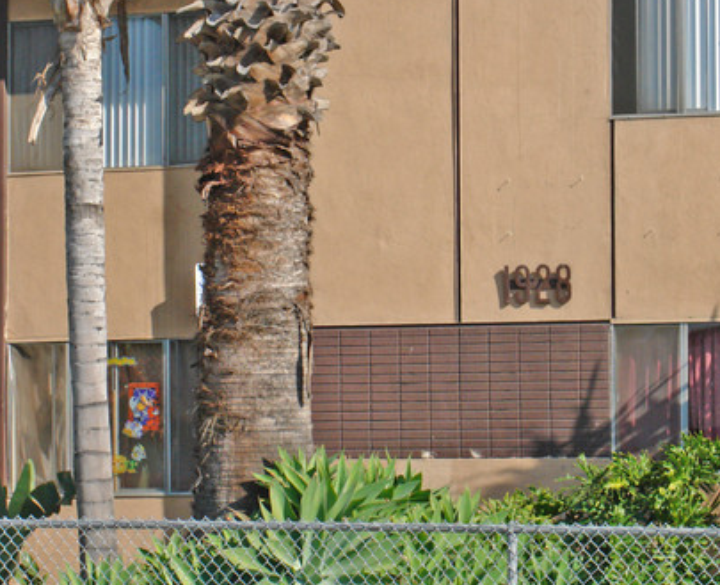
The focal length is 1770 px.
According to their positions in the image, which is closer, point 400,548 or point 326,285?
point 400,548

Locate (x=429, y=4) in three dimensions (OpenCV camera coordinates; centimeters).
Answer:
(61, -254, 1556)

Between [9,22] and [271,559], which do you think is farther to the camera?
[9,22]

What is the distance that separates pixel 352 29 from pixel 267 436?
449 cm

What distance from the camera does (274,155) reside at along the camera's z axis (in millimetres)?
13383

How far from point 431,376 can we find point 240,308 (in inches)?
113

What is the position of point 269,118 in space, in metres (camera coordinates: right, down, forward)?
(-0.69, -1.32, 13.42)

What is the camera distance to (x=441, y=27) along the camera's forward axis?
1551cm

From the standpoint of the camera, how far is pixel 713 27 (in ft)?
48.8

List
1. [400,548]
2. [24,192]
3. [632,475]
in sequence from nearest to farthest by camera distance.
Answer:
[400,548]
[632,475]
[24,192]

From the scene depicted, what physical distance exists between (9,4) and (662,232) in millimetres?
6802

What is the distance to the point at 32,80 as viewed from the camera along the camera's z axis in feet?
56.2

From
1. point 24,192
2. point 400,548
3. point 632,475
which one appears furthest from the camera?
point 24,192

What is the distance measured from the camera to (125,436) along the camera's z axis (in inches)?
652

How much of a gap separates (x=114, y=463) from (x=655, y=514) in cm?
546

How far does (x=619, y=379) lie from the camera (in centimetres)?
1501

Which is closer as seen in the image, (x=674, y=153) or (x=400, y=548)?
(x=400, y=548)

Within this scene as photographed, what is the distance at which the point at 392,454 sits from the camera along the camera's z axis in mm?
15410

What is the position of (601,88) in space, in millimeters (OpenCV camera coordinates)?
(2068, -1749, 15037)

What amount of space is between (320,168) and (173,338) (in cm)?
213

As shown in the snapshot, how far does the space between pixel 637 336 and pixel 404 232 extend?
224cm

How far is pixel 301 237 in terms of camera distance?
1347cm

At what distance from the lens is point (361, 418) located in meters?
15.6
